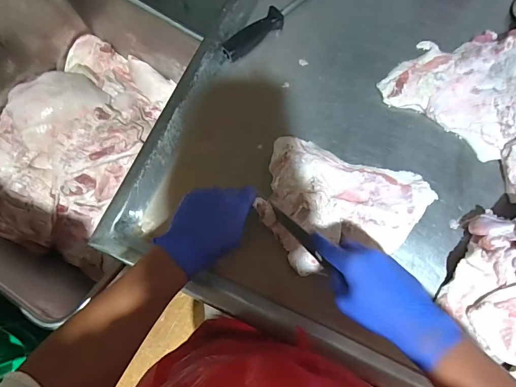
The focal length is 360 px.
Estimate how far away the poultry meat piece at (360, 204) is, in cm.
54.9
